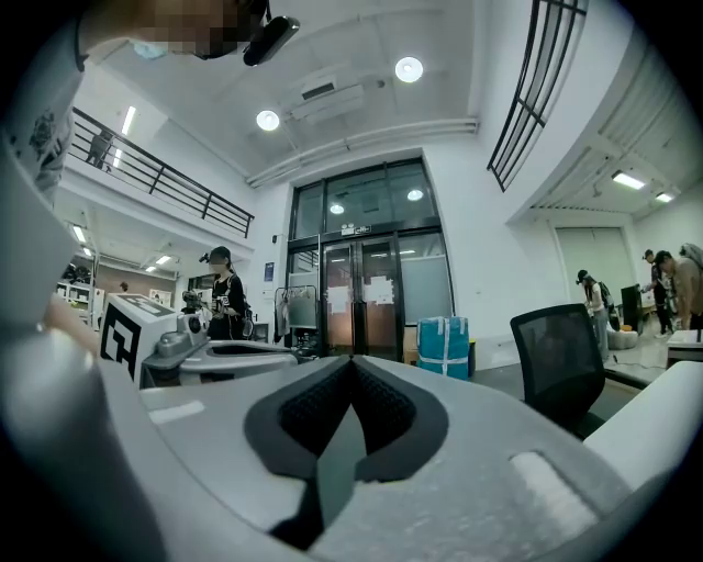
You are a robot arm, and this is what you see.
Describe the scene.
A wide fisheye view shows a bright, high-ceilinged indoor space with white walls, tall glass double doors and railed upper levels. A grey gripper fills the foreground, with a black mesh-backed chair and a blue wrapped package beyond it. Several people stand around the room, some wearing dark caps or headgear.

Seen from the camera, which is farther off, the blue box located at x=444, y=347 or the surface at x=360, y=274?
The surface at x=360, y=274.

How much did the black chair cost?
Can't tell from the photo.

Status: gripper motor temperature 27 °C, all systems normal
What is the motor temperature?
27 °C

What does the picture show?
A gripper's view of a white, high-ceilinged workspace with glass double doors, a black chair and several people.

